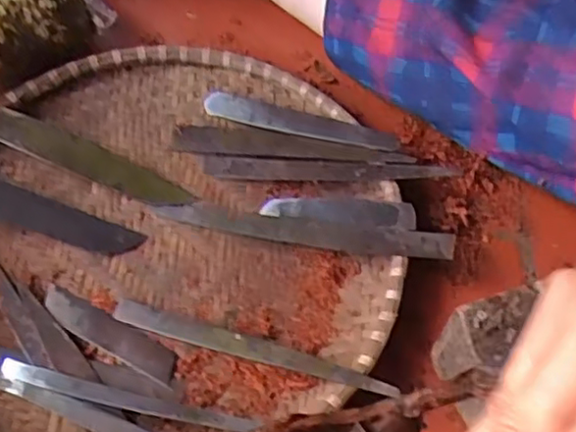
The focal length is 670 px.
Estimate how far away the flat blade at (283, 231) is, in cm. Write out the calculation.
Endpoints: (152, 211), (453, 252)
Physical size ≈ 21.8 cm
Apparent size = sqrt((453 - 152)^2 + (252 - 211)^2) = 304 px
Distance from the camera = focal length * physical size / apparent size = 670 * 21.8 / 304 = 48.0 cm
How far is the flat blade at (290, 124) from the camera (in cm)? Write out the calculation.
Endpoints: (203, 101), (400, 145)
Physical size ≈ 15.9 cm
Apparent size = sqrt((400 - 203)^2 + (145 - 101)^2) = 202 px
Distance from the camera = focal length * physical size / apparent size = 670 * 15.9 / 202 = 52.7 cm
